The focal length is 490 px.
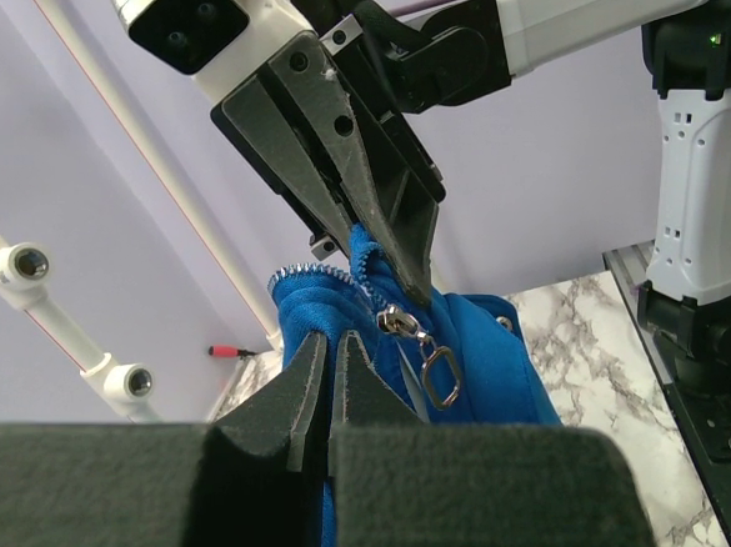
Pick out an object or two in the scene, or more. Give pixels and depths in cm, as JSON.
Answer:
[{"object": "metal zipper slider", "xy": [402, 324], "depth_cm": 17.4}]

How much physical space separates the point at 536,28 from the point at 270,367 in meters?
0.797

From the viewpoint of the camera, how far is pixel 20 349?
646mm

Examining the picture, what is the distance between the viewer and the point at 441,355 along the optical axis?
0.182 metres

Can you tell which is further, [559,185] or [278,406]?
[559,185]

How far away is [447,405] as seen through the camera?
18.3 centimetres

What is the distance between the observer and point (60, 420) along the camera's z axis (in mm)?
672

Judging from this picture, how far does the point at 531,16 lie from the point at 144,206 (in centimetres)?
79.3

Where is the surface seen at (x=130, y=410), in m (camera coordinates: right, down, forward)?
(-0.242, 0.141, 0.496)

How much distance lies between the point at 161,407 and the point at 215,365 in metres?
0.165

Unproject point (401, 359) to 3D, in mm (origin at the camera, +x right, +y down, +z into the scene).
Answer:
(13, 30, 173)

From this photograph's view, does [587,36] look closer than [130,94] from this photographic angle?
Yes

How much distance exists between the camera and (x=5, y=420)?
1.993 ft

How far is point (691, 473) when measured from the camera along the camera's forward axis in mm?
484

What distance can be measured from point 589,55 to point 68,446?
0.768 metres

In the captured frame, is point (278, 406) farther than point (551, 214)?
No

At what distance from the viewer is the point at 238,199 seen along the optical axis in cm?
87.6

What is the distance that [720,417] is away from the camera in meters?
0.507
